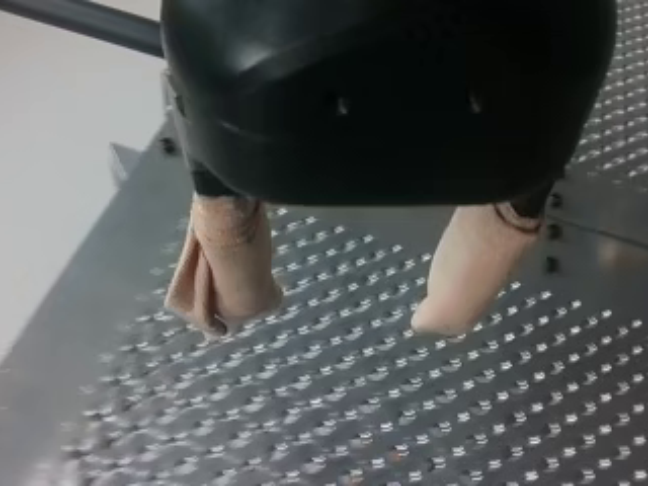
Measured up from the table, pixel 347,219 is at 0 cm.
